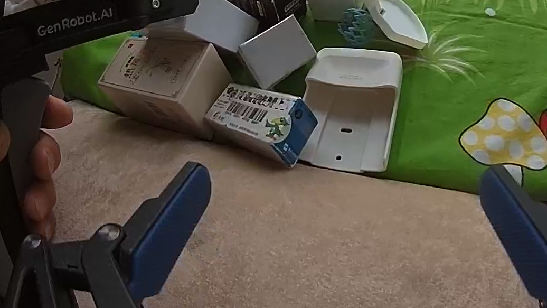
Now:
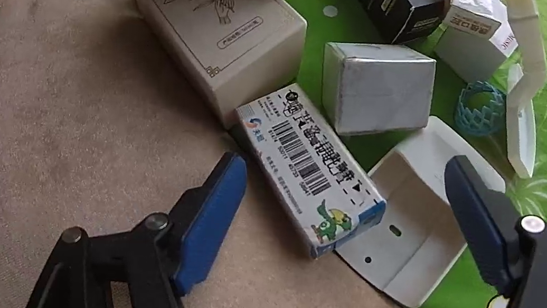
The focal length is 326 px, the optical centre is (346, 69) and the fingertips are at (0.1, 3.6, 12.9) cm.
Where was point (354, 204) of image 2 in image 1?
[283, 110]
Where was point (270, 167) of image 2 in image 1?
[233, 127]
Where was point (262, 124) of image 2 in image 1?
[221, 112]
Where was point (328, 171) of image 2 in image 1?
[263, 106]
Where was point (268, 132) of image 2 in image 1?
[225, 113]
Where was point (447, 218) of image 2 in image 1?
[376, 100]
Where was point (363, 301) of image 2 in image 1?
[348, 184]
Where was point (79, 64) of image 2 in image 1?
[103, 151]
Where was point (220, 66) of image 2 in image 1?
[177, 90]
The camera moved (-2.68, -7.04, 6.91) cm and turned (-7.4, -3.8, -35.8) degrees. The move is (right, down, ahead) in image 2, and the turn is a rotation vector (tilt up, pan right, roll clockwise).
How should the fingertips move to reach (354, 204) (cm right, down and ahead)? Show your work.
Same point in image 1: (283, 110)
Lens distortion: small
Corrected for the turn = (283, 110) rotated by (7.4, 3.8, 35.8) degrees = (305, 33)
Parallax in y = 33 − 204 = -171 px
Pixels from centre = 33 − 69 = -36 px
Depth = (focal length × move down − pixels from centre × move ahead) / parallax = (326 × (-7.04) − (-36) × 6.91) / (-171) = (-2295.04 − (-248.76)) / (-171) = -2046.28 / (-171) = 12.0 cm
Right of the camera ≈ 0.3 cm
Down from the camera ≈ 5.3 cm
Offset = (right, down, depth) − fingertips = (0.3, 5.3, 12.0) − (0.1, 3.6, 12.9) = (0.2, 1.7, -0.9) cm
Between the fingers? maybe
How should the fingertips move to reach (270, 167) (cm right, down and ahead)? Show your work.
Same point in image 1: (233, 127)
Lens distortion: small
Corrected for the turn = (233, 127) rotated by (7.4, 3.8, 35.8) degrees = (256, 18)
Parallax in y = 18 − 167 = -149 px
Pixels from centre = 18 − 69 = -51 px
Depth = (focal length × move down − pixels from centre × move ahead) / parallax = (326 × (-7.04) − (-51) × 6.91) / (-149) = (-2295.04 − (-352.41)) / (-149) = -1942.63 / (-149) = 13.0 cm
Right of the camera ≈ -3.2 cm
Down from the camera ≈ 4.2 cm
Offset = (right, down, depth) − fingertips = (-3.2, 4.2, 13.0) − (0.1, 3.6, 12.9) = (-3.3, 0.6, 0.1) cm
Between the fingers? maybe
